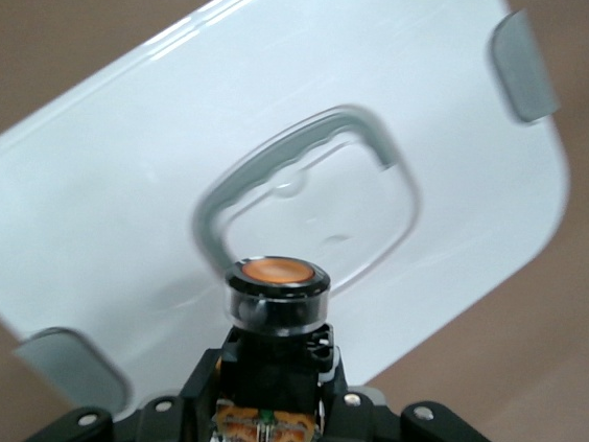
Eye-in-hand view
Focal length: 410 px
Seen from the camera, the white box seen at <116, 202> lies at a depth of 20.7 centimeters.
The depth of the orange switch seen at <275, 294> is 12.4 centimeters.
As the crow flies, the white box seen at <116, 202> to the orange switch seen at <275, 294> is 12.3 centimeters.
